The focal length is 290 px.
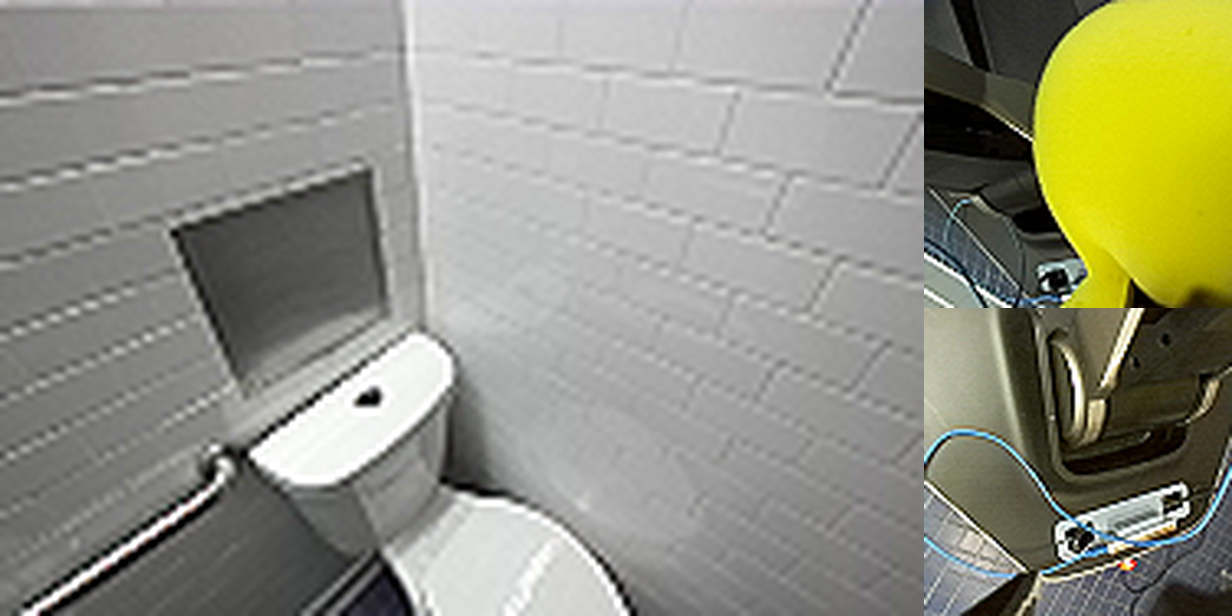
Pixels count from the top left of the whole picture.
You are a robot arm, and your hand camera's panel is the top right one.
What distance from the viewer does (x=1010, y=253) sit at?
1.571ft

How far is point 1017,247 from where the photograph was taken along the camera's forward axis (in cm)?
46.7

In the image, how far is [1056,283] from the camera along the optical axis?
0.44 meters

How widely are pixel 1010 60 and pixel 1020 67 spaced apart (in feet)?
0.07

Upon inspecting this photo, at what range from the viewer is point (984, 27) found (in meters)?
0.47

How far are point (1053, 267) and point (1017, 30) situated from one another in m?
0.36

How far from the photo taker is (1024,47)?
43.7cm

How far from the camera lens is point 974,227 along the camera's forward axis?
50.4 cm

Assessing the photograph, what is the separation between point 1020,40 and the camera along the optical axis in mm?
438

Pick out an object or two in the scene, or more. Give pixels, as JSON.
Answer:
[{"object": "yellow sponge", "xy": [1187, 155]}]

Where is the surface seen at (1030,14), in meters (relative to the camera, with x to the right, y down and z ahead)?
(-0.067, -0.201, 0.424)

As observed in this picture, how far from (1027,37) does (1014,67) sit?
49 mm

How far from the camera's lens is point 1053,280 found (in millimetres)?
441

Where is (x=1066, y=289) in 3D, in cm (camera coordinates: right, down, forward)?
(-1.6, 20.6, 43.4)
